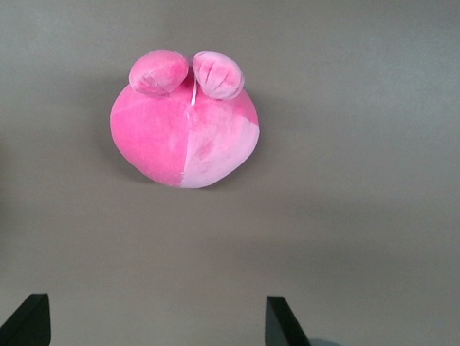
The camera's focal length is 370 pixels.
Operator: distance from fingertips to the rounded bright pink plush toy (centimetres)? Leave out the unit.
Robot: 25.1
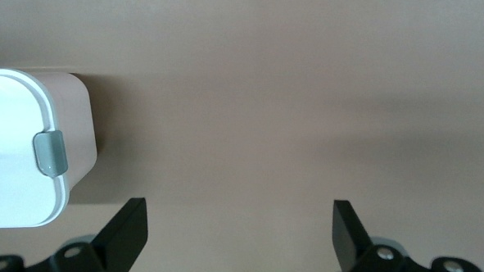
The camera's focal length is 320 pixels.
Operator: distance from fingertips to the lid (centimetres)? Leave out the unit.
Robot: 42.2
